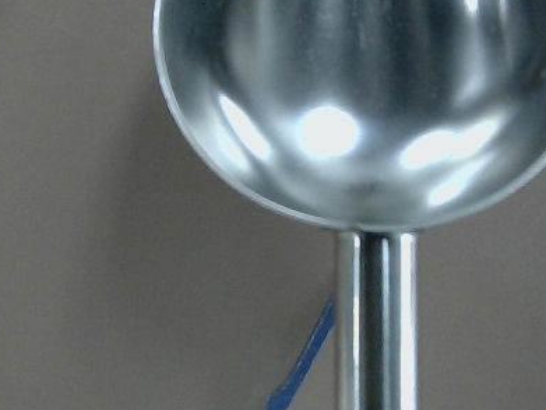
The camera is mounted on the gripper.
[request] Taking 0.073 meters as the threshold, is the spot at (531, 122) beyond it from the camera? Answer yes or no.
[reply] Yes
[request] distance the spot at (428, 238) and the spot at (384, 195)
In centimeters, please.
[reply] 13.5 centimeters
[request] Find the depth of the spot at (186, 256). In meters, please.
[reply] 0.287 meters
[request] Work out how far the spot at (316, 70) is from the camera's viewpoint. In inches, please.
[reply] 6.0 inches
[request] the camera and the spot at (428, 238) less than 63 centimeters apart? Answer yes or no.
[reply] Yes
